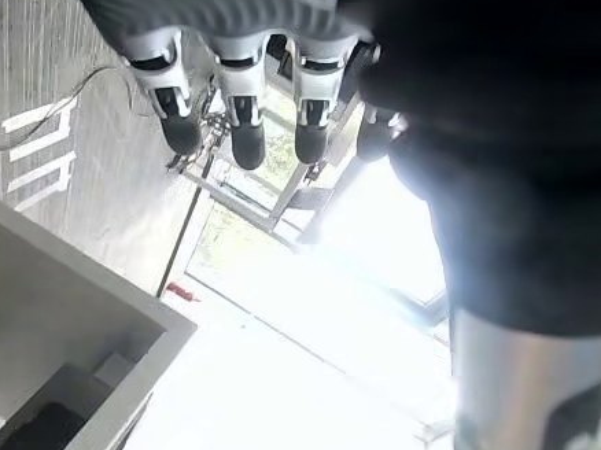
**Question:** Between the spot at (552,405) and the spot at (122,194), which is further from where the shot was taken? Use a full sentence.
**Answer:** Of the spot at (122,194) and the spot at (552,405), the camera is farther from the spot at (122,194).

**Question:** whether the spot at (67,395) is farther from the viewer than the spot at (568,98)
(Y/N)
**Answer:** Y

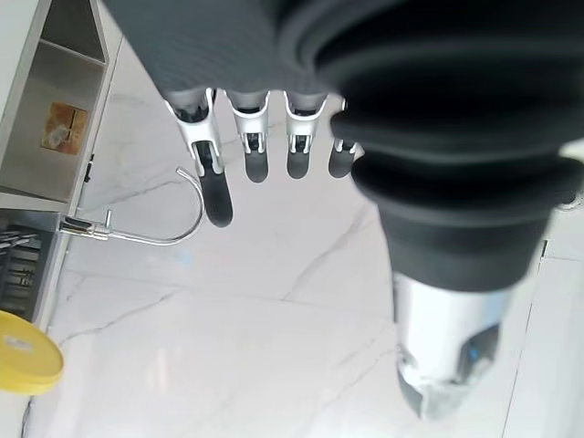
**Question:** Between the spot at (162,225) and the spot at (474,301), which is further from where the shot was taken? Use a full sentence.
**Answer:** Of the spot at (474,301) and the spot at (162,225), the camera is farther from the spot at (162,225).

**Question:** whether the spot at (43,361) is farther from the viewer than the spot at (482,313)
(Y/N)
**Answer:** Y

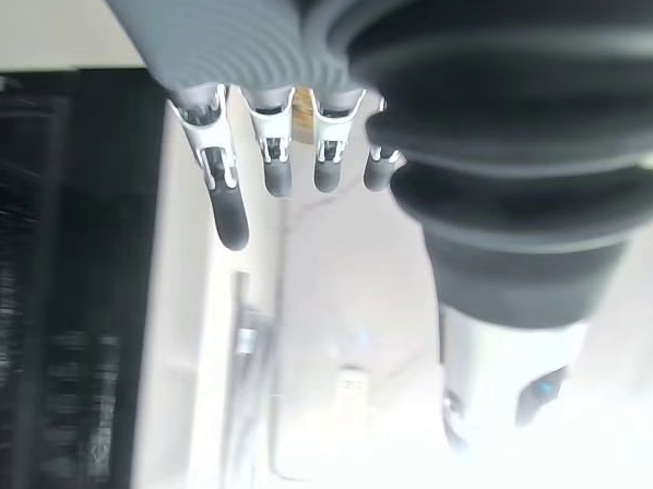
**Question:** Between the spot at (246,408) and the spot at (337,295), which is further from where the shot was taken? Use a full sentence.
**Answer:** Of the spot at (337,295) and the spot at (246,408), the camera is farther from the spot at (337,295).

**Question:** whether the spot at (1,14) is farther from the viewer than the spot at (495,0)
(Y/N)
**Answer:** Y

